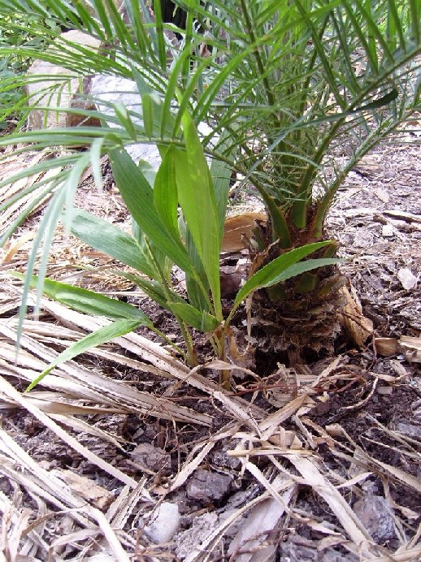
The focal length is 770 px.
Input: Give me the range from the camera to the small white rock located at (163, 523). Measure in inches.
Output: about 37.2 inches
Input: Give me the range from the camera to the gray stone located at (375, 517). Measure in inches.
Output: about 35.9 inches
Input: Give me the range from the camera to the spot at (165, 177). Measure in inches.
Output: about 36.2 inches
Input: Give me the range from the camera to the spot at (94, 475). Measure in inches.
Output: about 40.3 inches
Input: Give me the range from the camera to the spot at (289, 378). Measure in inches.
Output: about 44.4 inches
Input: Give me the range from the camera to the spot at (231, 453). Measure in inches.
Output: about 39.4 inches
